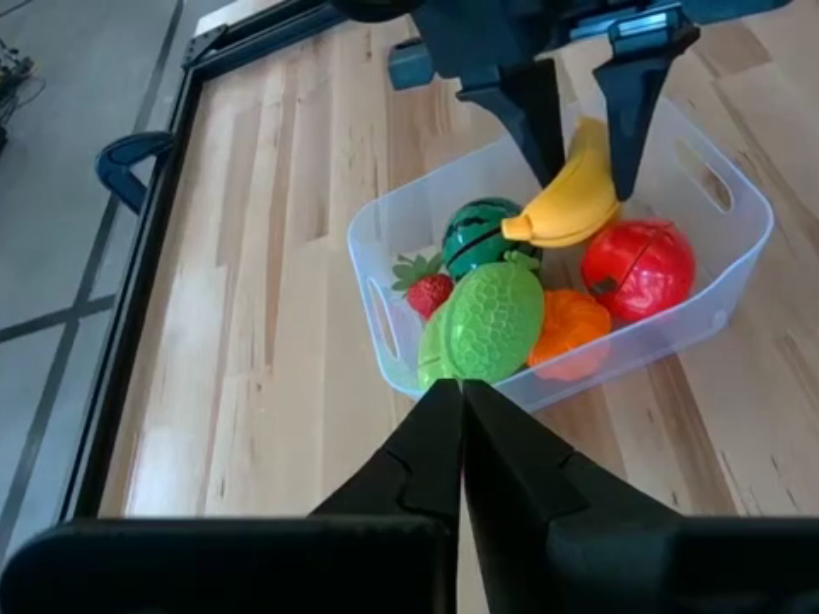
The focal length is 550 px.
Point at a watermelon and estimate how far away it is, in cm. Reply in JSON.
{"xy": [476, 231], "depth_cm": 33.7}
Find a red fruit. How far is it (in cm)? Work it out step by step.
Location: (638, 270)
Edge pixels: (588, 287), (690, 243)
Apparent size = √((690 - 588)² + (287 - 243)²) = 111 px
True size ≈ 5.7 cm
Distance from the camera = focal length · true size / apparent size = 550 · 5.7 / 111 = 28.2 cm
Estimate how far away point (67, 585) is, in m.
0.034
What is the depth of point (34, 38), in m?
3.944
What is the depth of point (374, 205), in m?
0.408
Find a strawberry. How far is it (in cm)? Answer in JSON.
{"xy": [424, 285], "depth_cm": 36.0}
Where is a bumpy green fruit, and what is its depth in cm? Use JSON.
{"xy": [485, 324], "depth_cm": 27.4}
